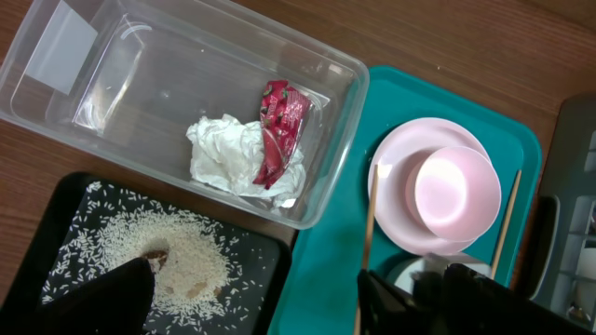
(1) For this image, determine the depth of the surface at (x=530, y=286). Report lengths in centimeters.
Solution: The surface at (x=530, y=286) sits about 41.9 cm away.
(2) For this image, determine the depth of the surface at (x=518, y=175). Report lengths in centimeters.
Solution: The surface at (x=518, y=175) sits about 44.2 cm away.
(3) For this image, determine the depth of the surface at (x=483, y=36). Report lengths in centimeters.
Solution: The surface at (x=483, y=36) sits about 45.7 cm away.
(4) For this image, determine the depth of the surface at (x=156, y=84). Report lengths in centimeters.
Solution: The surface at (x=156, y=84) sits about 37.6 cm away.
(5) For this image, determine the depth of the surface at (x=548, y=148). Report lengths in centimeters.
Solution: The surface at (x=548, y=148) sits about 45.9 cm away.
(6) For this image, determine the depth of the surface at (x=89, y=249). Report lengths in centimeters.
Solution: The surface at (x=89, y=249) sits about 35.4 cm away.
